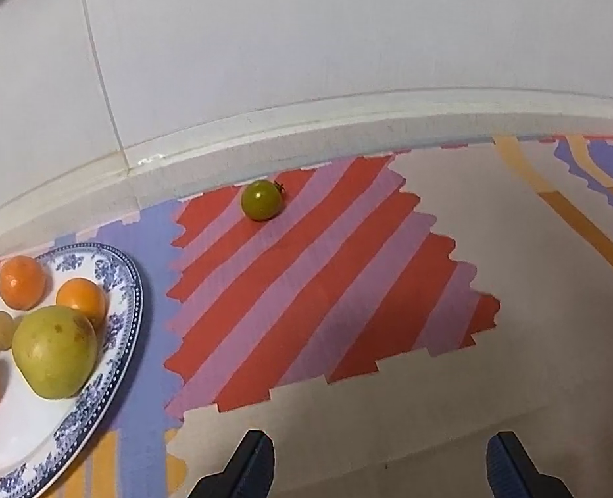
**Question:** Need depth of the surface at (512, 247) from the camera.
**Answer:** 23.8 cm

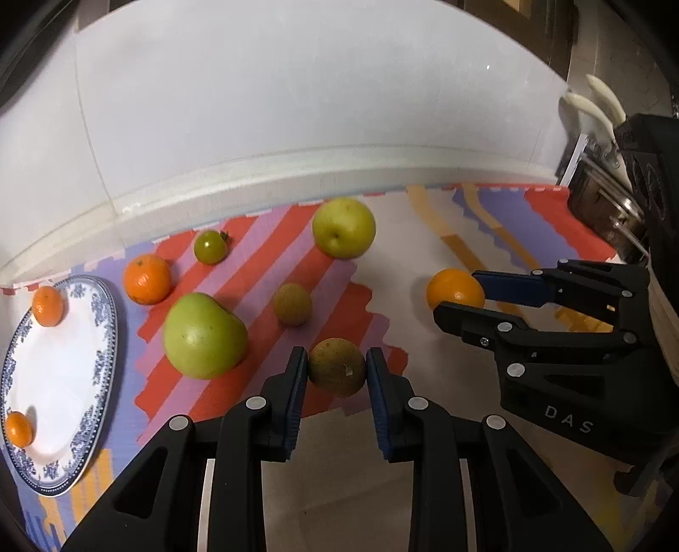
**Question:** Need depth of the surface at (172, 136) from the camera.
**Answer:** 16.2 cm

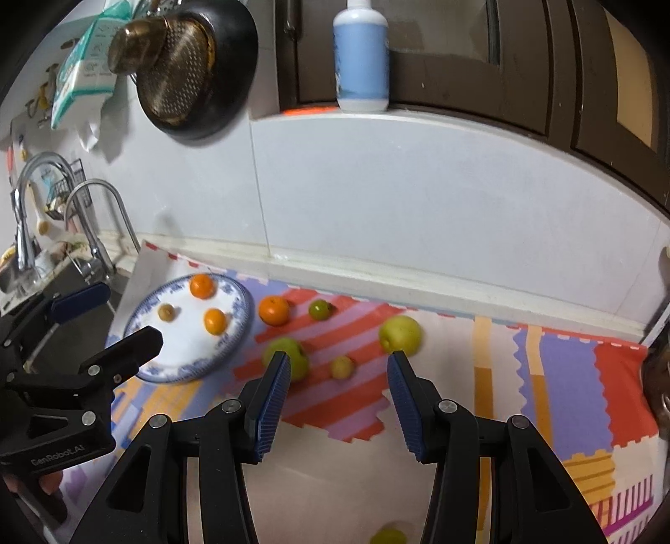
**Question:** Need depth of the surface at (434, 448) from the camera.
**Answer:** 6.2 cm

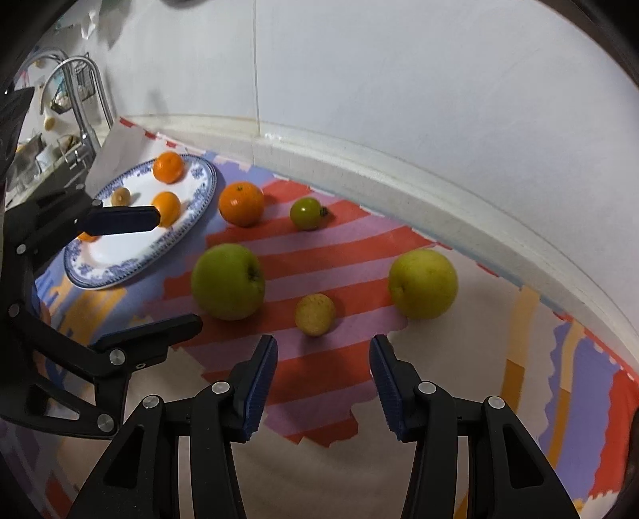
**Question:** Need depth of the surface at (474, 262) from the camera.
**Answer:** 19.2 cm

